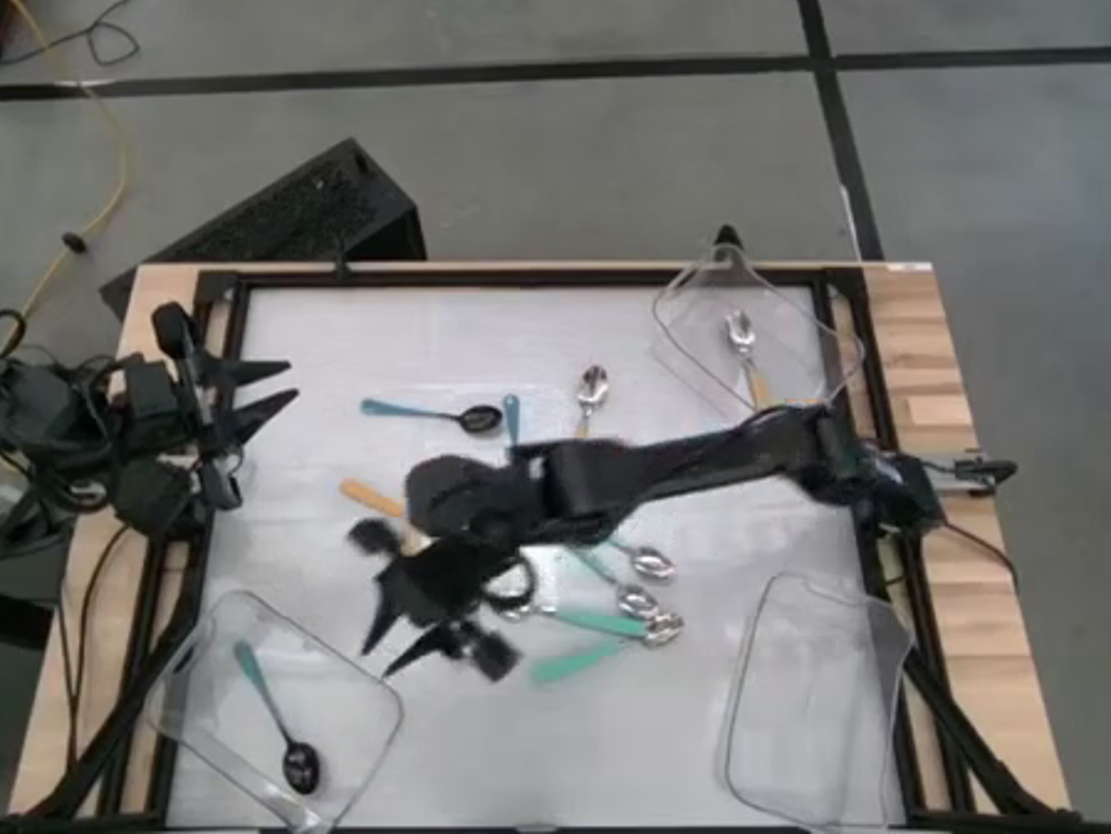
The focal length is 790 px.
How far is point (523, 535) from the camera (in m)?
0.65
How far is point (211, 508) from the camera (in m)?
0.64
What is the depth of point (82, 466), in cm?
65.2
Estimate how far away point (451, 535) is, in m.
0.65
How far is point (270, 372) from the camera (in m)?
0.70
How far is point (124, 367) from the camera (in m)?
0.61
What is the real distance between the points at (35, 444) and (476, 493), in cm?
33.2
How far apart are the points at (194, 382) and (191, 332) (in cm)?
6.9
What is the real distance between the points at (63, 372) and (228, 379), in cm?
13.4
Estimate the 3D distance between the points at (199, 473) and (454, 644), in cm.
25.2
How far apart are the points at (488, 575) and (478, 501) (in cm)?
11.0
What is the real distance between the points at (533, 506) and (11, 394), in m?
0.40
